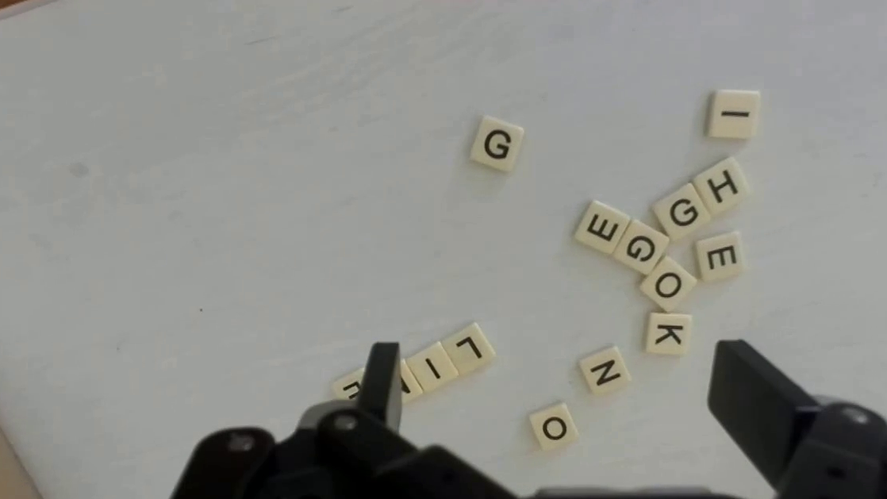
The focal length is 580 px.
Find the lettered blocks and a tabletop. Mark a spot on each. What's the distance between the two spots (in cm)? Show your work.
Lettered blocks: pixel (641, 247), depth ≈ 24.8 cm
Tabletop: pixel (256, 199), depth ≈ 25.3 cm
Difference across the image ≈ 16.7 cm
Depth difference = 25.3 - 24.8 = 0.5 cm
Straight-line distance = √(difference across the image² + depth difference²) = √(16.7² + 0.5²) = 16.7 cm
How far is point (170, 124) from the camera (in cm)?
24.7
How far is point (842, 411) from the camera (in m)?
0.12
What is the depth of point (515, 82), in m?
0.24
